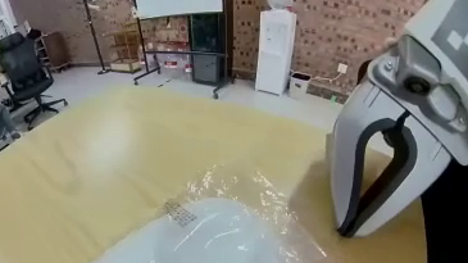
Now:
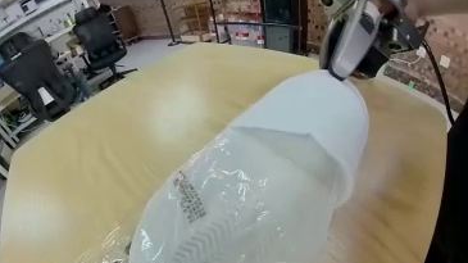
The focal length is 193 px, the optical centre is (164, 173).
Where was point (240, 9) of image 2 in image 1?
[168, 38]
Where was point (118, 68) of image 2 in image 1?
[44, 99]
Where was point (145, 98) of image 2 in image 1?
[37, 178]
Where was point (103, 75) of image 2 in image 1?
[28, 106]
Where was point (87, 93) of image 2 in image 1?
[10, 127]
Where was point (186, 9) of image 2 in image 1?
[116, 37]
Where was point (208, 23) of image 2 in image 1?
[137, 52]
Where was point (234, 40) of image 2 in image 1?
[162, 69]
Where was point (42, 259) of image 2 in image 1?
out of view
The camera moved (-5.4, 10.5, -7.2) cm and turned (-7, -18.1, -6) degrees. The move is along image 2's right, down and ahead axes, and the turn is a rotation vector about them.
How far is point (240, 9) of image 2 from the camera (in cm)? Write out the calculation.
In image 1: (168, 38)
Lens distortion: too large to triangulate
Depth by eye ≈ 181.6 cm
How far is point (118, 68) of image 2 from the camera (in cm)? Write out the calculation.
In image 1: (44, 99)
Lens distortion: too large to triangulate
Depth by eye ≈ 293.4 cm
